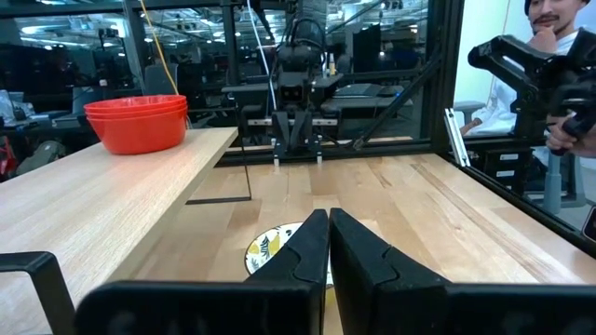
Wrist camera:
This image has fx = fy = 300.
- how far away is the spot at (537, 260) from the camera in this shot
(in cm)
- 37 cm
- how far away is the spot at (250, 210) from the camera in this shot
(in cm)
- 54 cm
- how far away is the spot at (540, 142) from the camera in this shot
(in cm)
- 79 cm
